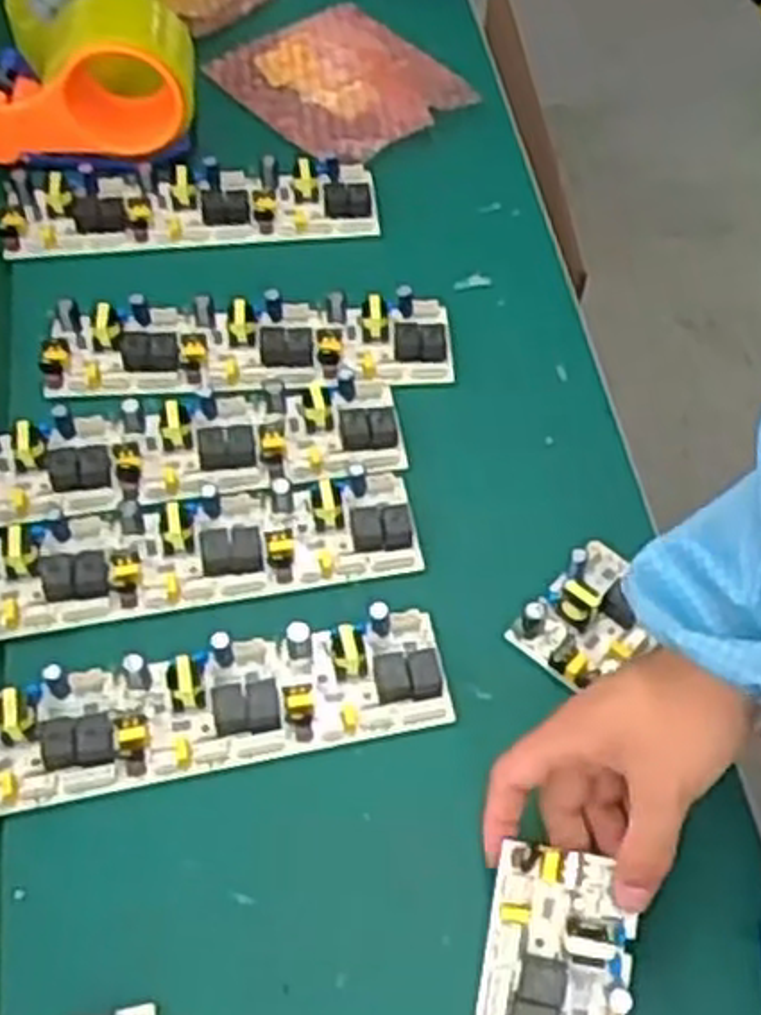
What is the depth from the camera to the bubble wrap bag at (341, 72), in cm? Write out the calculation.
Edge pixels: (206, 65), (478, 101)
Physical size parallel to the image plane ≈ 20.2 cm
Apparent size = √((478 - 206)² + (101 - 65)²) = 274 px
Focal length ≈ 1210 px
Distance = focal length × physical size / apparent size = 1210 × 20.2 / 274 = 89.2 cm
